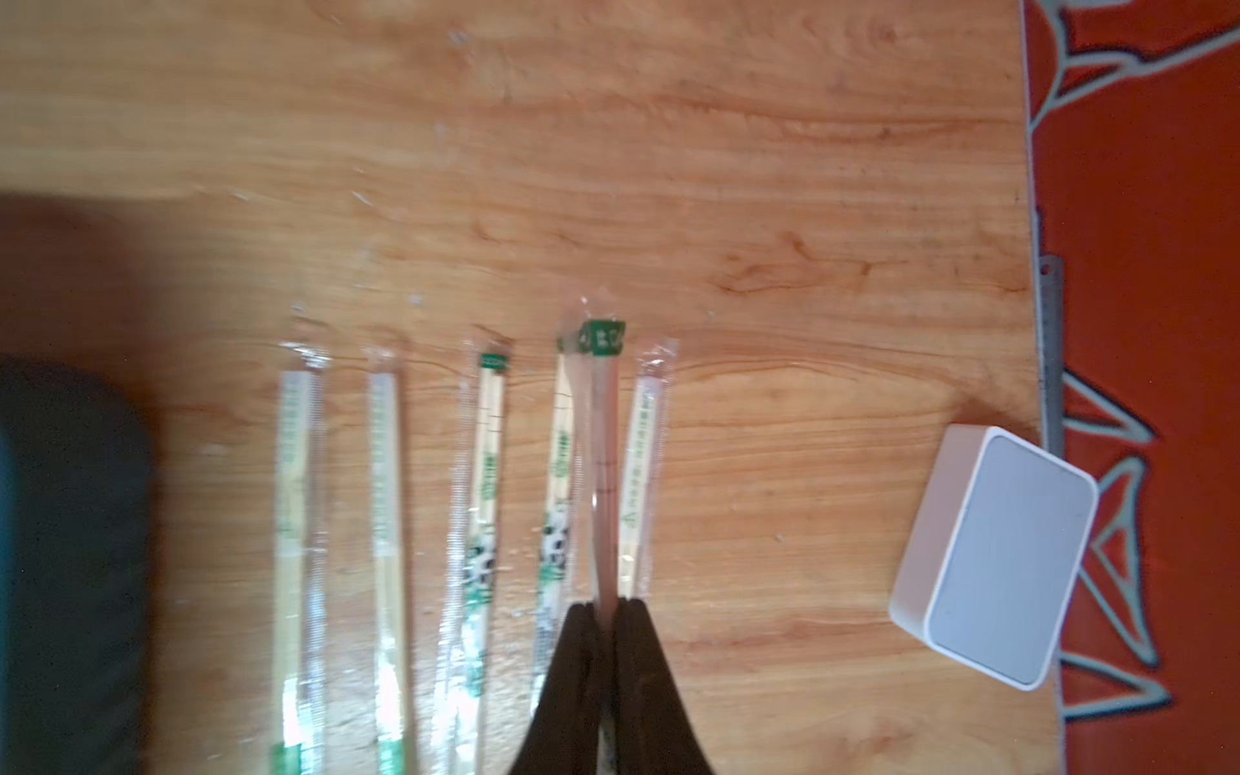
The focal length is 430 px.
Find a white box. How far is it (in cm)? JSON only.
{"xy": [1009, 504], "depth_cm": 21.0}
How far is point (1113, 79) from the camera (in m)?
0.258
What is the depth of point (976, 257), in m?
0.237
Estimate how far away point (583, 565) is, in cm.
20.4
